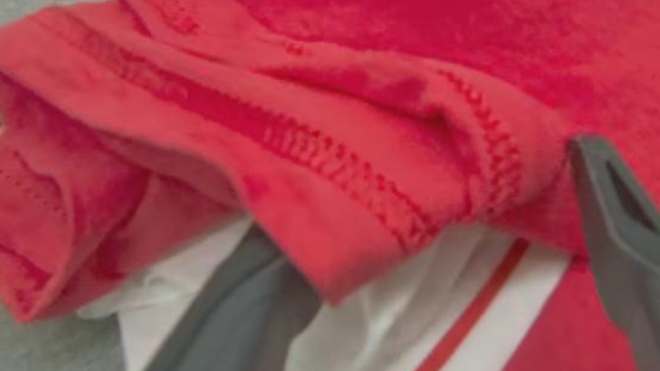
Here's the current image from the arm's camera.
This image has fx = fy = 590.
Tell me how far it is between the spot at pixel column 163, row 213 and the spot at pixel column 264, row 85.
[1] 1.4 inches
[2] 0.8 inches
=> 1
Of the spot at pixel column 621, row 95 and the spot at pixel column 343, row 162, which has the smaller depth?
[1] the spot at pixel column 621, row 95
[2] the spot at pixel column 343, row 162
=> 2
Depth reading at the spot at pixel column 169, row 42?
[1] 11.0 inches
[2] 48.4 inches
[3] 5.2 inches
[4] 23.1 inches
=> 3
